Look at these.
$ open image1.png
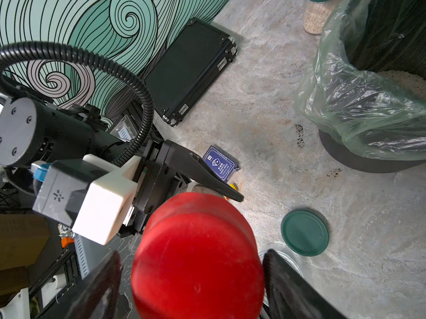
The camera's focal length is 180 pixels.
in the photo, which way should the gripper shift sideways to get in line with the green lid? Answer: right
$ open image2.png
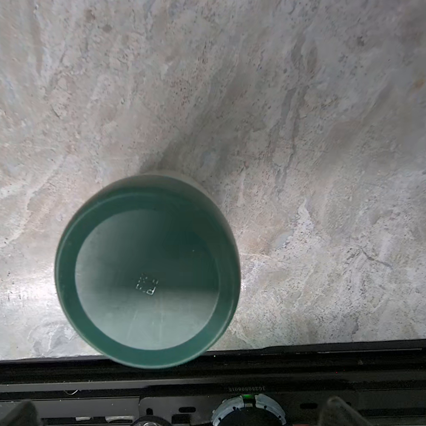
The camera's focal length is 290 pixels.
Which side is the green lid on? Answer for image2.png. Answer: left
